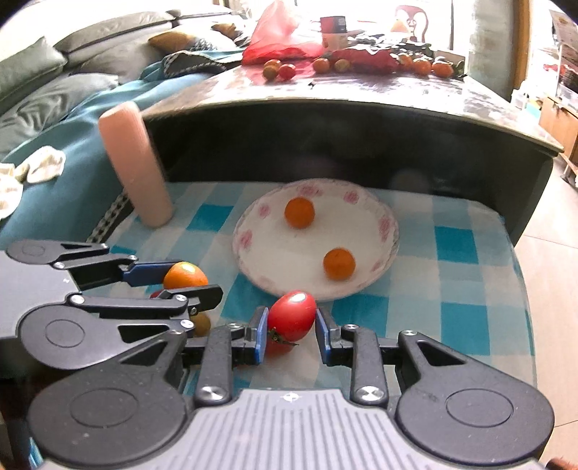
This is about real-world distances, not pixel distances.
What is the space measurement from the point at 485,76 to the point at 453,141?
97.65 inches

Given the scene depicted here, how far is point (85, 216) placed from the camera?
30.8 cm

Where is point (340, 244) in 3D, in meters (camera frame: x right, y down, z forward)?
(0.057, -0.008, 0.301)

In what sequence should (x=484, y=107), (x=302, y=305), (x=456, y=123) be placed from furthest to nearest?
1. (x=484, y=107)
2. (x=456, y=123)
3. (x=302, y=305)

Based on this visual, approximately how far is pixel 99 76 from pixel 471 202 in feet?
3.789

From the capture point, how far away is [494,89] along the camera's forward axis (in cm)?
157.6

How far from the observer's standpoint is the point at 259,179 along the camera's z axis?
1.308ft

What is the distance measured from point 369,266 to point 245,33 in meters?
1.795

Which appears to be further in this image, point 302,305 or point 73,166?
point 73,166

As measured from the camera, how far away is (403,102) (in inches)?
9.82

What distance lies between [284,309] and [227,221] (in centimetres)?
25.4

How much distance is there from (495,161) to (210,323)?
1.273 ft

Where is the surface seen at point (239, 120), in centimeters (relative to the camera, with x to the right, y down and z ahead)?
(-6.6, -17.2, 31.9)

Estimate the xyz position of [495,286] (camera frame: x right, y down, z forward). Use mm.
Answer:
(230, 39, 235)

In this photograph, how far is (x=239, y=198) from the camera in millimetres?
393

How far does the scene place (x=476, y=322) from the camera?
216 mm

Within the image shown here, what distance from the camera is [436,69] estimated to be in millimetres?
415

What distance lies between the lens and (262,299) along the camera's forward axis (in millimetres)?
274

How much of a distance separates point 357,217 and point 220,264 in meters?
0.173

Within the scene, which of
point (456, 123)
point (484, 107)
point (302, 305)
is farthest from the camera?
point (484, 107)

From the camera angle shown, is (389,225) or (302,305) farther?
(389,225)

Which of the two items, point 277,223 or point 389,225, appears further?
point 277,223

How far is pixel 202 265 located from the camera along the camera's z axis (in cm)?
31.5
